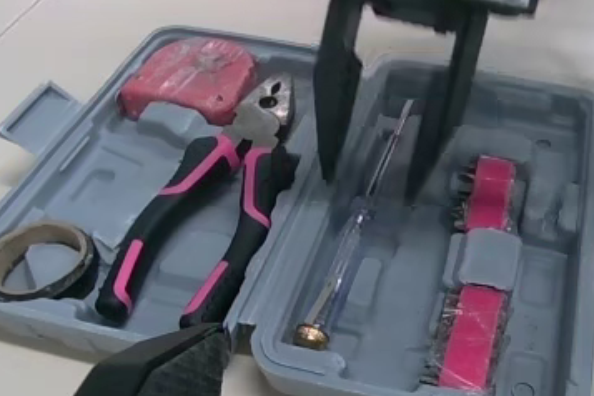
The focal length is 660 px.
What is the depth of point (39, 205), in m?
0.29
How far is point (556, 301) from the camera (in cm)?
26.5
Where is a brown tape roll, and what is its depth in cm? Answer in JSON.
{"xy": [74, 278], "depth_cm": 25.5}
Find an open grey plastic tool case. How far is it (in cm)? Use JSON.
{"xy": [541, 386], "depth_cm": 24.1}
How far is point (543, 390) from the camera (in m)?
0.24
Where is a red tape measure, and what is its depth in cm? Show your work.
Location: (190, 72)
Endpoints: (132, 75), (255, 84)
Size in the image = √((255 - 132)² + (84 - 75)²) = 123 px
Actual size ≈ 6.3 cm
Depth = focal length · actual size / size in the image = 660 · 6.3 / 123 = 33.8 cm
